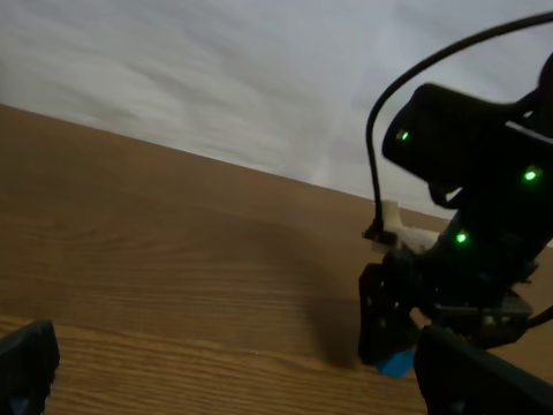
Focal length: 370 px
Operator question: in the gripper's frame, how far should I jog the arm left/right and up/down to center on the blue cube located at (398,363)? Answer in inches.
5.5 in to the right, 7.9 in down
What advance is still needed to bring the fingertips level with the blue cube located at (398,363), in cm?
about 17.4 cm
